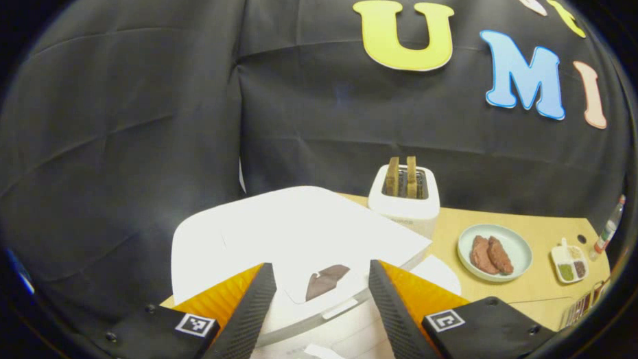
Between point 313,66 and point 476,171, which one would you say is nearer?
point 476,171

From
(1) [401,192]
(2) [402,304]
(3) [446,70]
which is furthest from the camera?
(3) [446,70]

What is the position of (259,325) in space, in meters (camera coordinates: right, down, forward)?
(-0.034, 0.098, 0.099)

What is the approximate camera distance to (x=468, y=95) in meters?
0.513

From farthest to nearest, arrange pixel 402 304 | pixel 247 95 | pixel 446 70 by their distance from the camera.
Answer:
pixel 247 95 → pixel 446 70 → pixel 402 304

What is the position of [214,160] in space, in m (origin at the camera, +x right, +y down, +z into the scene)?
(-0.453, -0.088, 0.870)

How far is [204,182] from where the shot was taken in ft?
2.774

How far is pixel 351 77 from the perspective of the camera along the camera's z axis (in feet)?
2.168

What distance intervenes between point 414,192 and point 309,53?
66.3cm

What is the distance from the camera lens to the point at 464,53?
461mm

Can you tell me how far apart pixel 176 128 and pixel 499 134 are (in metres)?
1.117

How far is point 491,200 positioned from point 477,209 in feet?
0.210

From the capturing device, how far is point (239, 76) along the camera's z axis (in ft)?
2.798

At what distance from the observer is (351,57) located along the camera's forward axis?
0.632 meters

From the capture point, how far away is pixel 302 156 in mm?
850

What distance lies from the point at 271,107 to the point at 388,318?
880mm

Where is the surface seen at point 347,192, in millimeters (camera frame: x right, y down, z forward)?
(108, 56, 823)

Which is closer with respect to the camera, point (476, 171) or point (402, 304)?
point (402, 304)

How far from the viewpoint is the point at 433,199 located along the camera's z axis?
36.3 cm

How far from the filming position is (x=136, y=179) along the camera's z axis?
570 millimetres

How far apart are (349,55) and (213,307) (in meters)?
0.795

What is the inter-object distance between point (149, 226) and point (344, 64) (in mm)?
987

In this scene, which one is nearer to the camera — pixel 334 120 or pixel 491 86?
pixel 491 86
